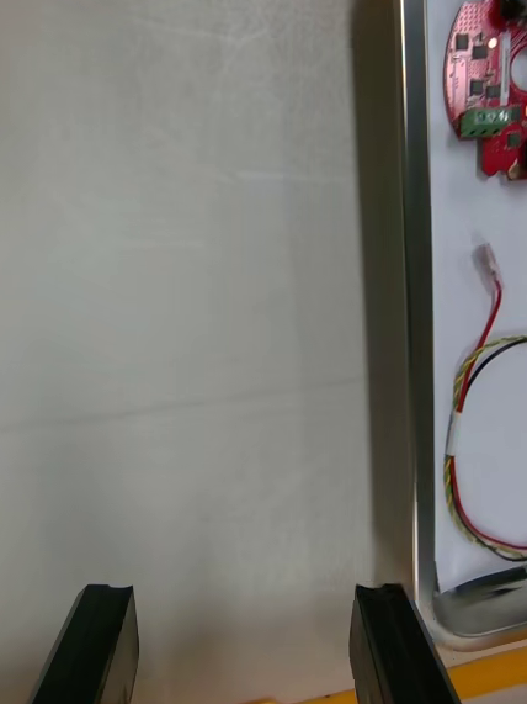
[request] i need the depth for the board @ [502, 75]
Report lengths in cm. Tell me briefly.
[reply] Looks like 22.1 cm.
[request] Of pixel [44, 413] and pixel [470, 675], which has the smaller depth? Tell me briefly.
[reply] Pixel [44, 413] is closest.
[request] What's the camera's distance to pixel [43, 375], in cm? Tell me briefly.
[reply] That's 20.5 cm.
